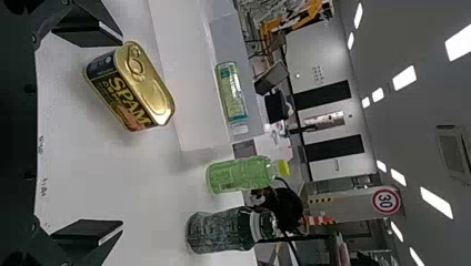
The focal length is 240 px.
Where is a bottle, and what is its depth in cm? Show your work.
Pixel: (248, 174)
Opposite edges: (207, 179), (287, 168)
Size in pixels = √((287 - 207)² + (179 - 168)²) = 81 px
Real size ≈ 15.4 cm
Distance = focal length × real size / size in pixels = 240 × 15.4 / 81 = 45.6 cm
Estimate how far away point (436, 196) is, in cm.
430.3
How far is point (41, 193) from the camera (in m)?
0.20
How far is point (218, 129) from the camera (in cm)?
37.6
